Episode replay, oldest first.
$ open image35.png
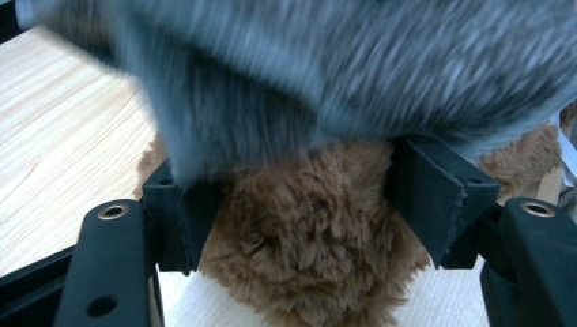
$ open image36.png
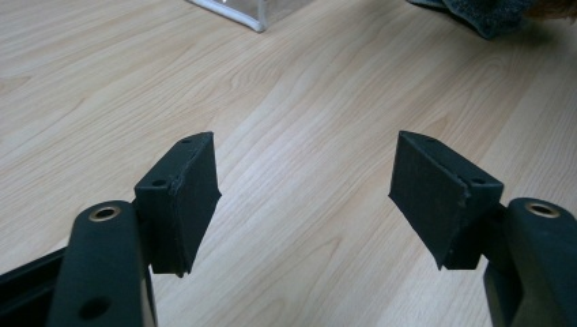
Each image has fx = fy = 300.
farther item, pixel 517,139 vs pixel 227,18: pixel 227,18
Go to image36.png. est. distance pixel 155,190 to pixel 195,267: 4 inches
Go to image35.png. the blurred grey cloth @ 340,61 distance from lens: 3 inches
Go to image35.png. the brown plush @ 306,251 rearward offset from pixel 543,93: 1 inch
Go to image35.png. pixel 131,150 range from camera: 10 inches
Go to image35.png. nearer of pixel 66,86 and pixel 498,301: pixel 498,301
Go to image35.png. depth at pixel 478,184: 3 inches
